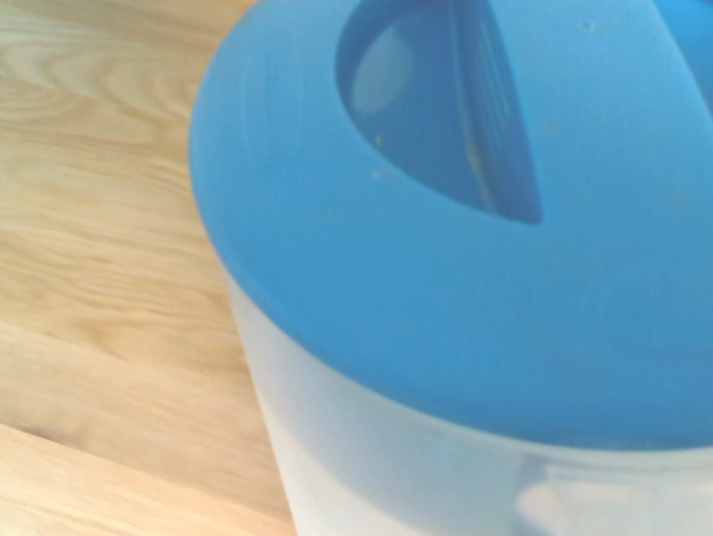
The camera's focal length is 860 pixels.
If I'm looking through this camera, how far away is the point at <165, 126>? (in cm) 53.9 centimetres.
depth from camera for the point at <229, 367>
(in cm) 46.0 centimetres.
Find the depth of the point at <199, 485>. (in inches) 17.0 inches.
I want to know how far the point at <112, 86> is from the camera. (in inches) 21.9 inches.
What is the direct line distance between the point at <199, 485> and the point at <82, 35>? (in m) 0.318 metres.
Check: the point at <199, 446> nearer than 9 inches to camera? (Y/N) N.
